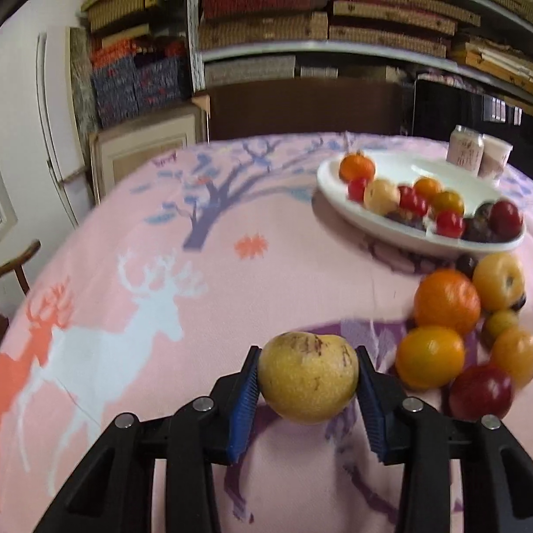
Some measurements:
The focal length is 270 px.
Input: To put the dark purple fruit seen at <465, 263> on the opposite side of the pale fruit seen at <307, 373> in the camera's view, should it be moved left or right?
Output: left
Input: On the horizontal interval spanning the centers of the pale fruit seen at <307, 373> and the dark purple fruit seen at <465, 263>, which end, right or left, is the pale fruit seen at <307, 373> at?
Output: left
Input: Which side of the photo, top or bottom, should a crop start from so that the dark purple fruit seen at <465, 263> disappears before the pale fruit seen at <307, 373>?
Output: top
